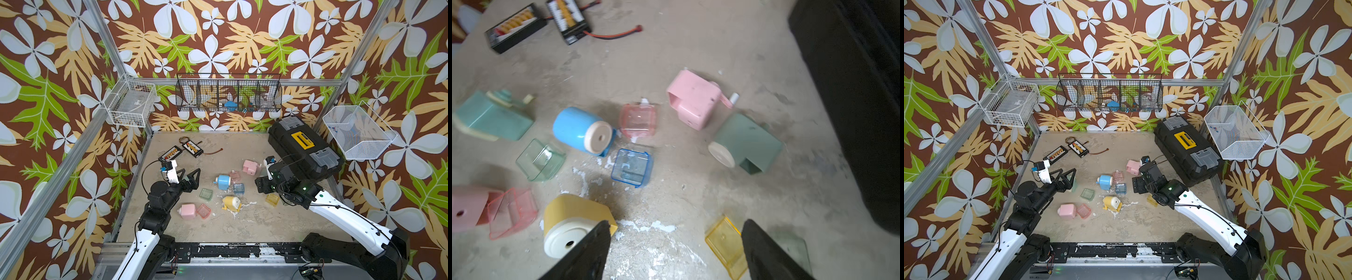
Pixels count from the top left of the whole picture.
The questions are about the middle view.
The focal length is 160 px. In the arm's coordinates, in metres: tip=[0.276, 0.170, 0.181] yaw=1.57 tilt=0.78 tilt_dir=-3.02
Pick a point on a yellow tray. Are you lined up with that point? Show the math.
Yellow tray: at (723, 242)
Where the gripper would land, going straight down: (688, 206)
Error right in the image ~ 0.054 m
Error up in the image ~ -0.046 m
Image right, in the arm's axes = (cos(yaw), sin(yaw)) = (cos(1.57), sin(1.57)) = (0.001, 1.000)
Image up, in the arm's axes = (-sin(yaw), cos(yaw)) = (-1.000, 0.001)
Move = error right * image right + error up * image up = 0.054 * (0.001, 1.000) + (-0.046) * (-1.000, 0.001) = (0.046, 0.054) m
Goal = tip + move = (0.276, 0.170) + (0.046, 0.054) = (0.322, 0.224) m
Length of the move = sqrt(0.046**2 + 0.054**2) = 0.071 m
Lined up (within 0.02 m)? 0.071 >= 0.02, so no
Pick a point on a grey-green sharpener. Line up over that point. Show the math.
Grey-green sharpener: at (747, 143)
Where the gripper would land, going straight down: (688, 206)
Error right in the image ~ 0.087 m
Error up in the image ~ 0.083 m
Image right, in the arm's axes = (cos(yaw), sin(yaw)) = (cos(1.57), sin(1.57)) = (0.001, 1.000)
Image up, in the arm's axes = (-sin(yaw), cos(yaw)) = (-1.000, 0.001)
Move = error right * image right + error up * image up = 0.087 * (0.001, 1.000) + 0.083 * (-1.000, 0.001) = (-0.083, 0.087) m
Goal = tip + move = (0.276, 0.170) + (-0.083, 0.087) = (0.193, 0.257) m
Length of the move = sqrt((-0.083)**2 + 0.087**2) = 0.120 m
Lined up before moving (within 0.02 m)? 0.120 >= 0.02, so no
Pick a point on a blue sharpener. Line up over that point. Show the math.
Blue sharpener: at (580, 131)
Where the gripper would land, going straight down: (688, 206)
Error right in the image ~ -0.148 m
Error up in the image ~ 0.097 m
Image right, in the arm's axes = (cos(yaw), sin(yaw)) = (cos(1.57), sin(1.57)) = (0.001, 1.000)
Image up, in the arm's axes = (-sin(yaw), cos(yaw)) = (-1.000, 0.001)
Move = error right * image right + error up * image up = -0.148 * (0.001, 1.000) + 0.097 * (-1.000, 0.001) = (-0.097, -0.148) m
Goal = tip + move = (0.276, 0.170) + (-0.097, -0.148) = (0.179, 0.022) m
Length of the move = sqrt((-0.097)**2 + (-0.148)**2) = 0.177 m
Lined up before moving (within 0.02 m)? 0.177 >= 0.02, so no
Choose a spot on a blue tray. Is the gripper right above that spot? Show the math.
Blue tray: at (632, 166)
Where the gripper would land, going straight down: (688, 206)
Error right in the image ~ -0.100 m
Error up in the image ~ 0.061 m
Image right, in the arm's axes = (cos(yaw), sin(yaw)) = (cos(1.57), sin(1.57)) = (0.001, 1.000)
Image up, in the arm's axes = (-sin(yaw), cos(yaw)) = (-1.000, 0.001)
Move = error right * image right + error up * image up = -0.100 * (0.001, 1.000) + 0.061 * (-1.000, 0.001) = (-0.061, -0.100) m
Goal = tip + move = (0.276, 0.170) + (-0.061, -0.100) = (0.215, 0.070) m
Length of the move = sqrt((-0.061)**2 + (-0.100)**2) = 0.117 m
Lined up (within 0.02 m)? 0.117 >= 0.02, so no
